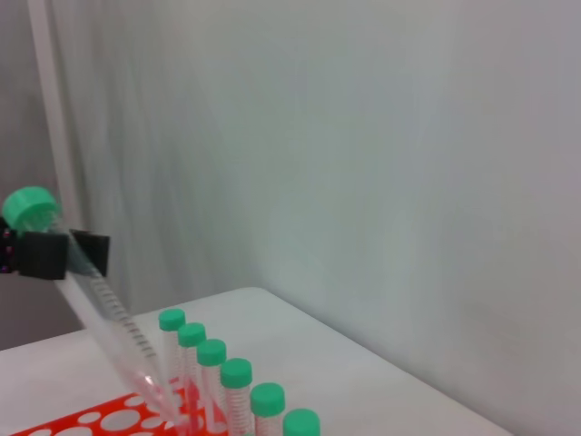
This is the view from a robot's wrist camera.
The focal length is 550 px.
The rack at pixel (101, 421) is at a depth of 0.41m.
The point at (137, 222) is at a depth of 1.09m.
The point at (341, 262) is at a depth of 0.59m.
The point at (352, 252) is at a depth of 0.57m.
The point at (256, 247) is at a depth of 0.73m.
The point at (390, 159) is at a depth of 0.50m.
